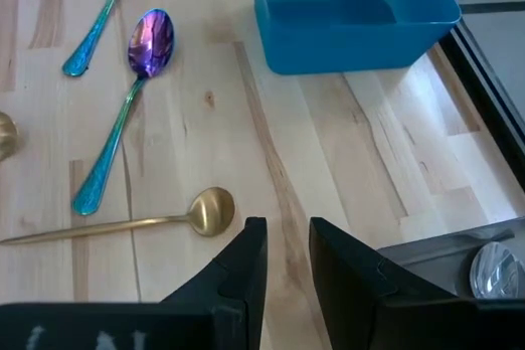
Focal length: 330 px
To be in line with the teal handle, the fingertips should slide 183 millimetres to the left.
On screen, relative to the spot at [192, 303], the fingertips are higher.
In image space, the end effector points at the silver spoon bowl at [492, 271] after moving down.
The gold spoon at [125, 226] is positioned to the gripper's left.
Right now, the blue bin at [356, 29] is 243 millimetres from the gripper tips.
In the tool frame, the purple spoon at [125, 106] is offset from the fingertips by 137 millimetres to the left, 12 millimetres up and 205 millimetres forward.
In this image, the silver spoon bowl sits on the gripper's right.
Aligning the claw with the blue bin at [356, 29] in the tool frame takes 71 millimetres to the right and 77 millimetres up.
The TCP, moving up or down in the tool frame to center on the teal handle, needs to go 70 millimetres up.
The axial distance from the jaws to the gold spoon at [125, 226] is 130 millimetres.
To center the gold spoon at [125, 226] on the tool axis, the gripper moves 119 millimetres to the left and 70 millimetres down.
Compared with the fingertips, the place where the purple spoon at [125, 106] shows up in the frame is higher.
